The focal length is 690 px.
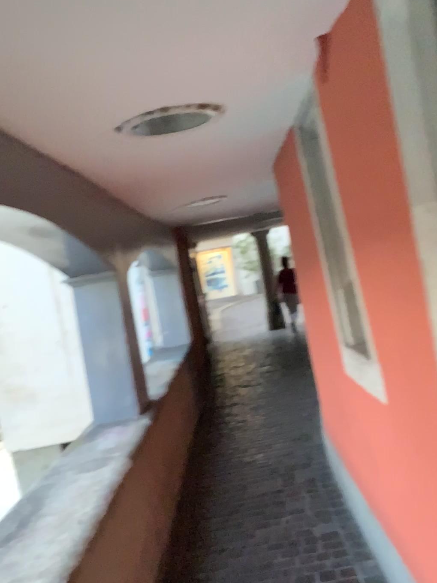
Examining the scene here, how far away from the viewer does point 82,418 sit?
13.6 ft

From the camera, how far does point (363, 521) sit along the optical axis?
2929 mm

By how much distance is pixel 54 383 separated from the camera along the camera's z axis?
158 inches

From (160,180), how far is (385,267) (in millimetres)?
2351

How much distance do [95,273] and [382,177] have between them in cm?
260

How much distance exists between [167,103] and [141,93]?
0.19 metres

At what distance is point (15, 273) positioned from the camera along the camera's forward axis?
3.58 meters

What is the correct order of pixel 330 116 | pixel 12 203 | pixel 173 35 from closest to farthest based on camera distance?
1. pixel 173 35
2. pixel 330 116
3. pixel 12 203

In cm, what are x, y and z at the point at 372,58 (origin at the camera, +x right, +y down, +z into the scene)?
(35, -52, 154)

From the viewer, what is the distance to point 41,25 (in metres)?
1.47

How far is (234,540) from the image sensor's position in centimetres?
346

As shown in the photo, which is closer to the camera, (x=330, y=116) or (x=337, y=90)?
(x=337, y=90)

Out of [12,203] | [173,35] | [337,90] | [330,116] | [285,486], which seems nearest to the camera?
[173,35]

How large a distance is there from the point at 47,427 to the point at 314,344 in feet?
5.22

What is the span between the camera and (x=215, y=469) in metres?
4.64

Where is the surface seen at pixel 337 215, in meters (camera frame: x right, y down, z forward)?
(0.48, -0.31, 2.81)

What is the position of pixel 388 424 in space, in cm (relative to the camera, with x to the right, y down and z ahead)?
(55, 43, 223)

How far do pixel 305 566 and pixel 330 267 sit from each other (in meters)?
1.34

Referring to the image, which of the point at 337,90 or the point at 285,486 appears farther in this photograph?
the point at 285,486

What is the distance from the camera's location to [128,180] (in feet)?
12.9

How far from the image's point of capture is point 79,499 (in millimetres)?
2663

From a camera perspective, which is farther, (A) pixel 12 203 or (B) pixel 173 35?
(A) pixel 12 203

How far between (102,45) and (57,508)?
1.70 metres
